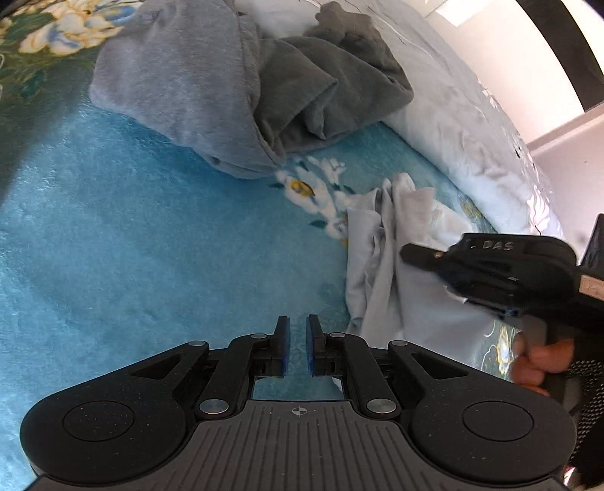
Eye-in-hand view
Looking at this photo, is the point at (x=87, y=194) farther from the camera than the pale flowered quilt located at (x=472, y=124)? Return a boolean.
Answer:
False
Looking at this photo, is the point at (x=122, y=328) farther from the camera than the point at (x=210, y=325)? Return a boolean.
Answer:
False
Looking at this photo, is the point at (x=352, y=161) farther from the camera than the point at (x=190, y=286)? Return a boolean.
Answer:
True
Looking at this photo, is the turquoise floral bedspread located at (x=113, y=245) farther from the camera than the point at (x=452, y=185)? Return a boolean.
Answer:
False
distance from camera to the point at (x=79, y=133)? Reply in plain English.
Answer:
Looks like 17.5 cm.
